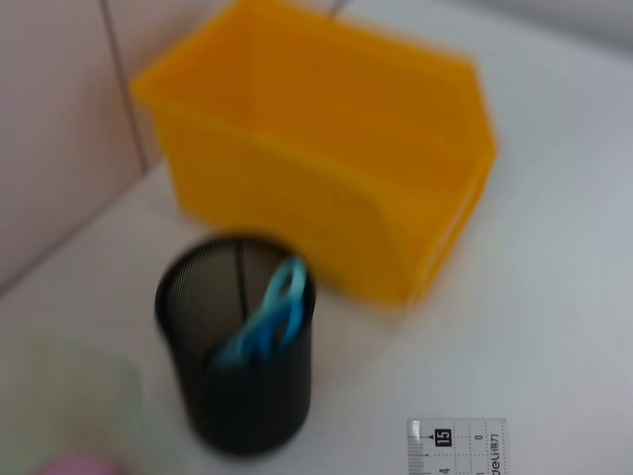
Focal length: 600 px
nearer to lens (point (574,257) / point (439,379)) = Point (439,379).
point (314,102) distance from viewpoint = 493 millimeters.
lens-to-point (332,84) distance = 472 millimeters.
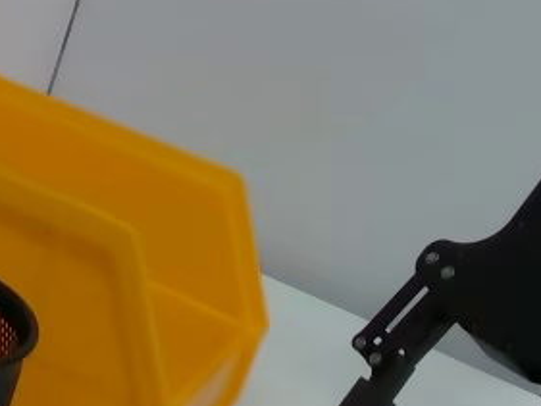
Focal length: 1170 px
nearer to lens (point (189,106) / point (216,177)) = Point (216,177).
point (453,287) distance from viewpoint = 410 millimeters.
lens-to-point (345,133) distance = 808 millimeters.
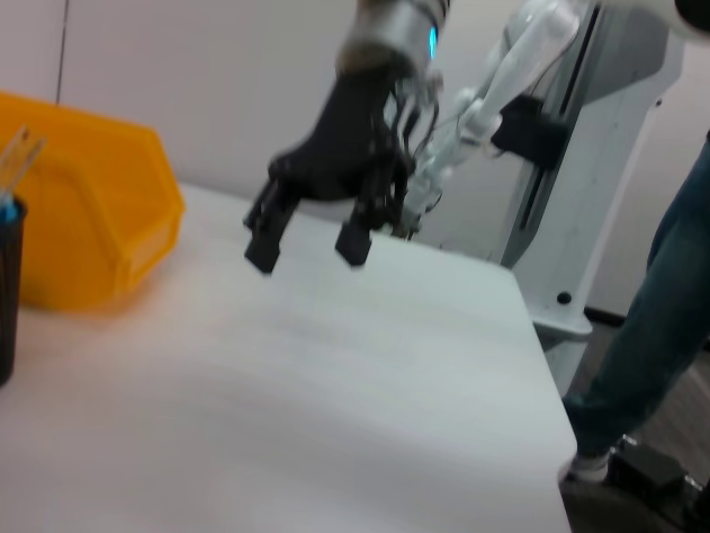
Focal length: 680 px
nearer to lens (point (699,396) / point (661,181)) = Point (699,396).
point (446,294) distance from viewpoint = 712 millimeters.
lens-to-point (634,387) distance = 1397 millimeters.
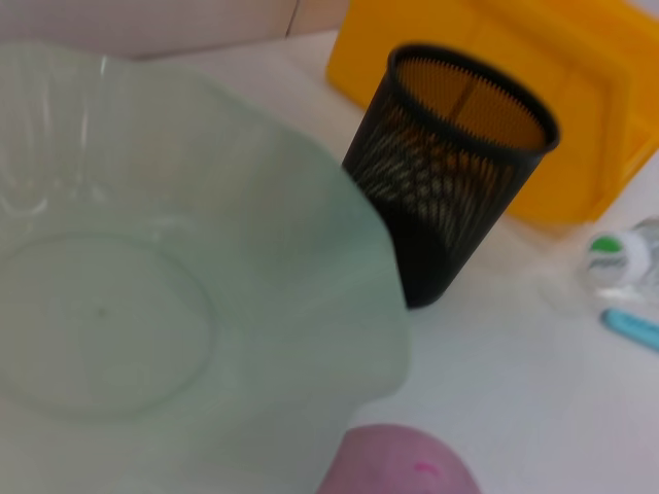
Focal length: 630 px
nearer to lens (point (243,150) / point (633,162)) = Point (243,150).
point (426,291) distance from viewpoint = 318 millimeters.
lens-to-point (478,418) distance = 287 millimeters.
